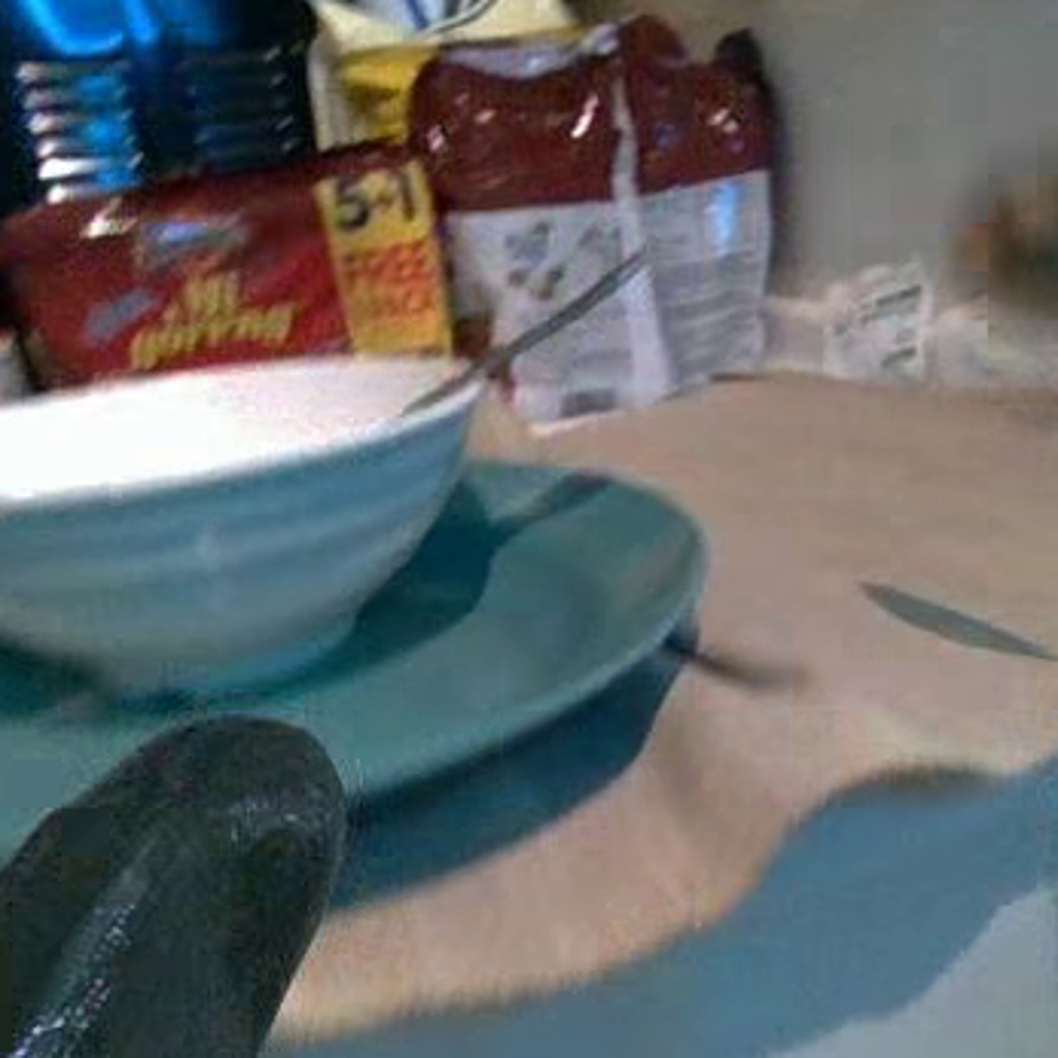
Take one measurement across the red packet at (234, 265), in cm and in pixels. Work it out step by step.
Real span ≈ 17.7 cm
Edge pixels: (14, 284), (439, 248)
Span in pixels = √((439 − 14)² + (284 − 248)²) = 427 px
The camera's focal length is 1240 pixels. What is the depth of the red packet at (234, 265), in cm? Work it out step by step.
Distance from the camera = focal length × real span / span in pixels = 1240 × 17.7 / 427 = 51.4 cm
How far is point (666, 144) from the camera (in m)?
0.561
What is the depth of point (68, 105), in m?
0.649
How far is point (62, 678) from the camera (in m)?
0.316
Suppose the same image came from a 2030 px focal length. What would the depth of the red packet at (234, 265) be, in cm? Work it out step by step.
Distance from the camera = focal length × real span / span in pixels = 2030 × 17.7 / 427 = 84.1 cm
